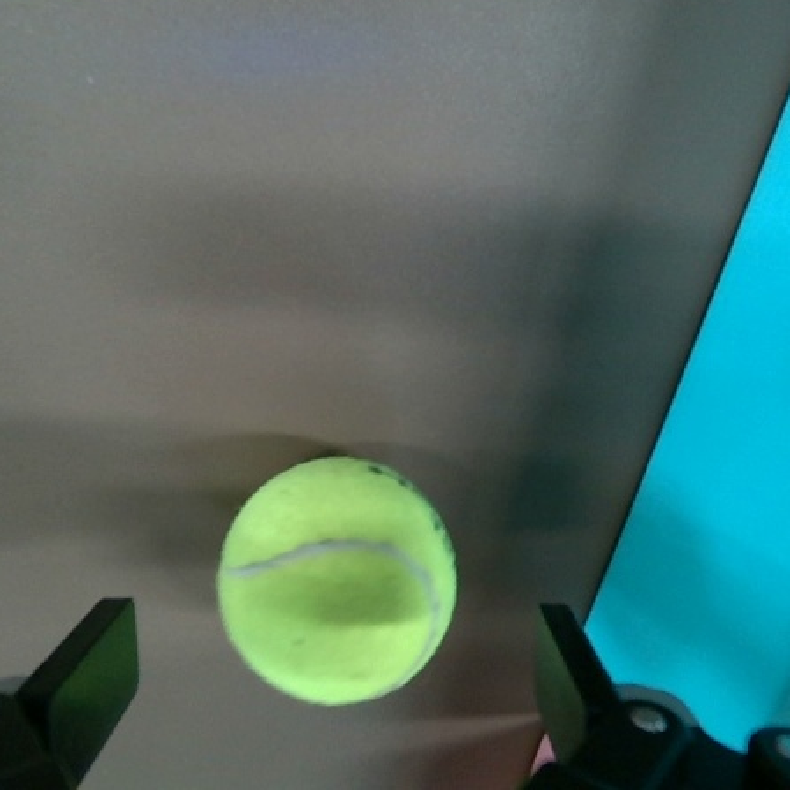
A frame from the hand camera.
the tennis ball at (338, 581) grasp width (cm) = 6.6
